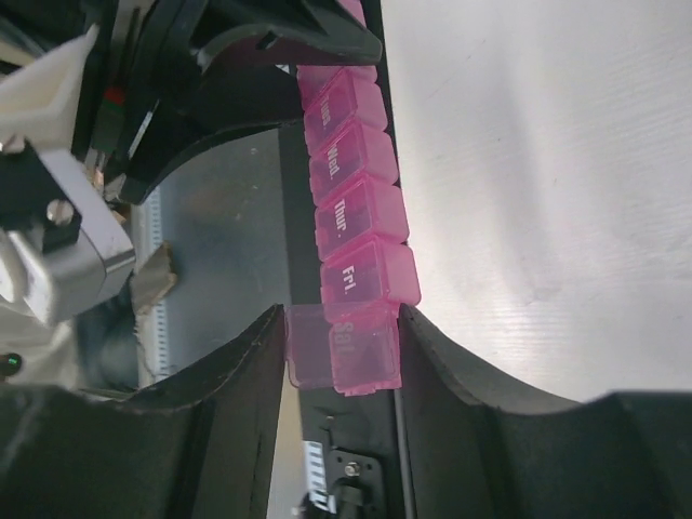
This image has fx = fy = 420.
Question: Distance between end-effector fingertips and the pink pill organizer at column 344, row 337? Use a full sentence.
Answer: The distance separating the pink pill organizer at column 344, row 337 from the fingertips is 13 millimetres.

